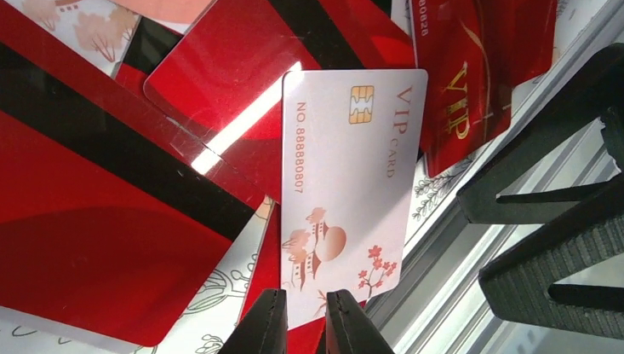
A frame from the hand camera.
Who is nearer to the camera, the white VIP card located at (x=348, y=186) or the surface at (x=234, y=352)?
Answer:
The surface at (x=234, y=352).
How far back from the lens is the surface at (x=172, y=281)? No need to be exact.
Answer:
99 millimeters.
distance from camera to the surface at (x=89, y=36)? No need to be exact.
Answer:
74 millimeters.
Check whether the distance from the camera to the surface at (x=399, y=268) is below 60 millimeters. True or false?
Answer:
False.
